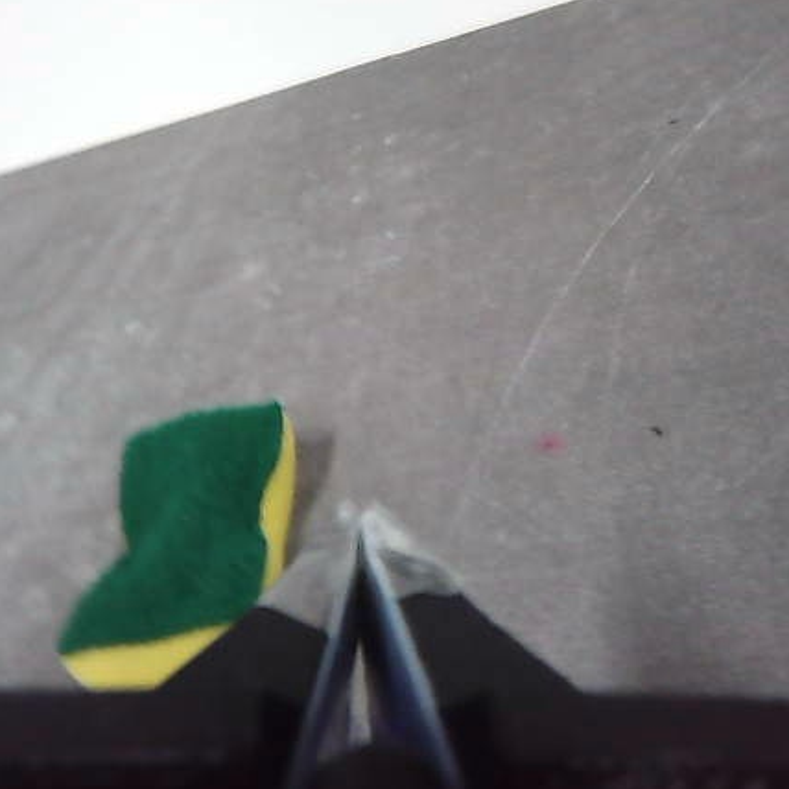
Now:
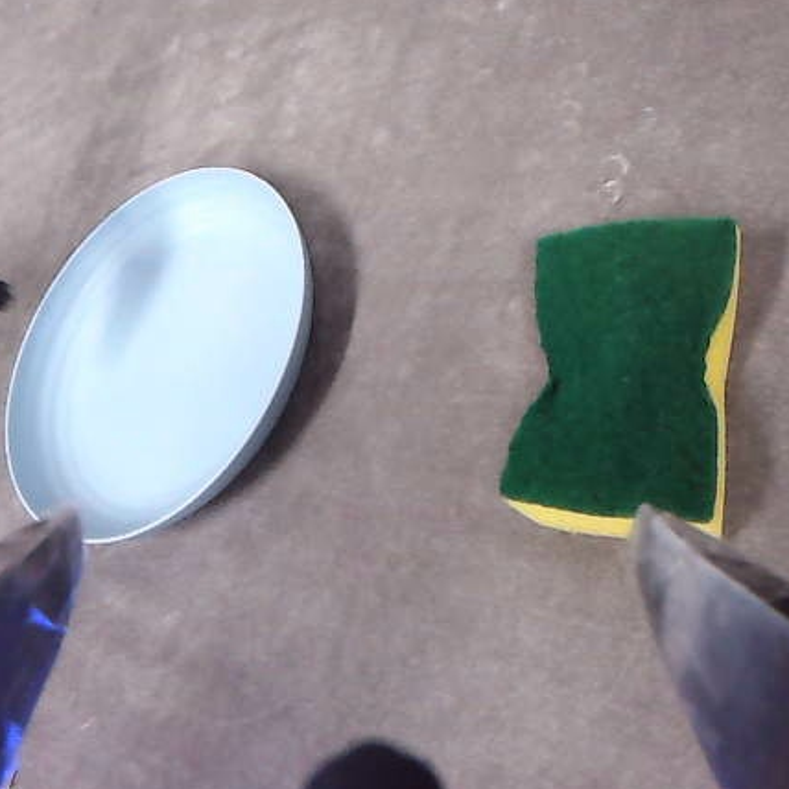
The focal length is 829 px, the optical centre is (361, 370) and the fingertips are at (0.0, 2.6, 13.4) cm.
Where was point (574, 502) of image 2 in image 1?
[129, 634]
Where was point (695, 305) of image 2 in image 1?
[250, 461]
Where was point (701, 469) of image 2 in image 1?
[249, 576]
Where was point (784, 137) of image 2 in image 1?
[332, 382]
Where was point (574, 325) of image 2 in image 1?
[149, 492]
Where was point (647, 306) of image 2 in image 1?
[210, 466]
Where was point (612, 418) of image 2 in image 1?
[172, 548]
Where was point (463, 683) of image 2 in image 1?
out of view
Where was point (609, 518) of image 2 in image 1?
[160, 647]
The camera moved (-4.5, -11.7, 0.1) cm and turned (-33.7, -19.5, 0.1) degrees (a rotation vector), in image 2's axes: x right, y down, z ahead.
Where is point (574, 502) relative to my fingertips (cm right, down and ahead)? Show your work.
In image 1: (129, 634)
Lens distortion: small
Without the rotation = (129, 634) rotated by (33.7, 19.5, -0.1) degrees = (426, 126)
Parallax in y = 126 - 502 = -376 px
Pixels from centre = 126 - 370 = -244 px
Depth = (focal length × move down - pixels from centre × move ahead) / parallax = (829 × (-11.7) - (-244) × 0.1) / (-376) = (-9699.3 - (-24.4)) / (-376) = -9674.9 / (-376) = 25.7 cm
Right of the camera = (x - centre x) × depth / focal length = (574 - 361) × 25.7 / 829 = 6.6 cm
Down from the camera = (y - centre y) × depth / focal length = (502 - 370) × 25.7 / 829 = 4.1 cm
From the fingertips = (right, down, depth) - fingertips = (6.6, 4.1, 25.7) - (0.0, 2.6, 13.4) = (6.6, 1.5, 12.3) cm
Is that point where the fingertips would close? no
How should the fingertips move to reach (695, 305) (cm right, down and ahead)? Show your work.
In image 1: (250, 461)
Lens distortion: small
Without the rotation = (250, 461) rotated by (33.7, 19.5, -0.1) degrees = (548, -69)
Parallax in y = -69 - 305 = -374 px
Pixels from centre = -69 - 370 = -439 px
Depth = (focal length × move down - pixels from centre × move ahead) / parallax = (829 × (-11.7) - (-439) × 0.1) / (-374) = (-9699.3 - (-43.9)) / (-374) = -9655.4 / (-374) = 25.8 cm
Right of the camera = (x - centre x) × depth / focal length = (695 - 361) × 25.8 / 829 = 10.4 cm
Down from the camera = (y - centre y) × depth / focal length = (305 - 370) × 25.8 / 829 = -2.0 cm
From the fingertips = (right, down, depth) - fingertips = (10.4, -2.0, 25.8) - (0.0, 2.6, 13.4) = (10.4, -4.6, 12.4) cm
Is that point where the fingertips would close? no
